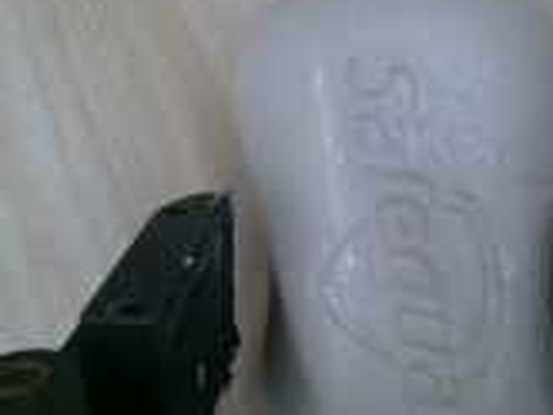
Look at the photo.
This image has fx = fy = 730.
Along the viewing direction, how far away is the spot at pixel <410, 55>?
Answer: 9.5 cm.
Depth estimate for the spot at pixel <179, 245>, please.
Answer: 8.2 cm.
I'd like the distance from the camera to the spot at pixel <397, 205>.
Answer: 9.2 cm.
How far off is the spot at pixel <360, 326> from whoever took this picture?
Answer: 8.3 cm.
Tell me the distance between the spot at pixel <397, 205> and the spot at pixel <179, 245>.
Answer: 2.8 cm.
